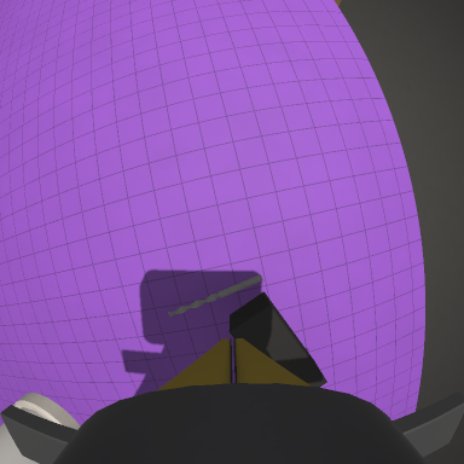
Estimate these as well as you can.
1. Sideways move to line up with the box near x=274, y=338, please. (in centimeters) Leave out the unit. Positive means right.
2.4
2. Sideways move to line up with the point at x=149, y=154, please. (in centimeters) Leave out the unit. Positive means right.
-5.6
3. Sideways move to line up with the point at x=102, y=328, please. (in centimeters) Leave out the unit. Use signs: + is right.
-9.7
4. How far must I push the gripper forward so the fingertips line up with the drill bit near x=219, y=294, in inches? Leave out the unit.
2.0
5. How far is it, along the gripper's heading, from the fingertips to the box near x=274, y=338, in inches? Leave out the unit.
1.0
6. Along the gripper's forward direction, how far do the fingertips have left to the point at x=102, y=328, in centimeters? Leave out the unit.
5.7
